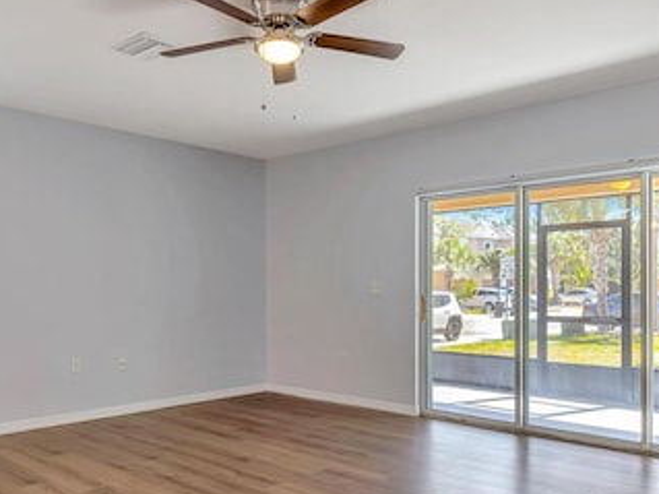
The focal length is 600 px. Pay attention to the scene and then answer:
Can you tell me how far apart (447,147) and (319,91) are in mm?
1630

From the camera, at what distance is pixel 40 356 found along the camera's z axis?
5.19 metres

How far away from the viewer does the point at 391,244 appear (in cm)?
622

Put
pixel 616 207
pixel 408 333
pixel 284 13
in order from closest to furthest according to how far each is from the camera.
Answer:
pixel 284 13 < pixel 616 207 < pixel 408 333

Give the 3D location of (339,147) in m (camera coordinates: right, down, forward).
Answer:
(0.10, -1.08, 6.72)

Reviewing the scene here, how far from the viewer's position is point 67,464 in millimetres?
4098

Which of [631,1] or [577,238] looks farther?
[577,238]

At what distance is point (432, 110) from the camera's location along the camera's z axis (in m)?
5.42

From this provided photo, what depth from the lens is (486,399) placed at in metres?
5.63

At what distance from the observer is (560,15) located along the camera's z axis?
3.55 metres

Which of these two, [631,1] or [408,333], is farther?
[408,333]

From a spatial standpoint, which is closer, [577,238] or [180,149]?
[577,238]

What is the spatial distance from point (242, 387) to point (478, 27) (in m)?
4.75

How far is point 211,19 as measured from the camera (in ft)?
11.4

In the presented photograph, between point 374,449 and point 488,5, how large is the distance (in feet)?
10.4

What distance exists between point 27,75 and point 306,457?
3.46m

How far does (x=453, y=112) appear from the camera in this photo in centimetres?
549

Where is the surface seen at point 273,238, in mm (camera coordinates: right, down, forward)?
(-697, -87, 7291)

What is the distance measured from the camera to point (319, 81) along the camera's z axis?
4557mm

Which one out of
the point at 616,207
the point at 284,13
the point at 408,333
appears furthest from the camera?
the point at 408,333

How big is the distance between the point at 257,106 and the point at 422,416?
10.8ft

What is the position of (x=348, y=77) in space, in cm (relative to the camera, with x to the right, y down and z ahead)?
(12, -122, 447)

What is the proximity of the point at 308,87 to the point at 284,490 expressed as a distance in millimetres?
2940
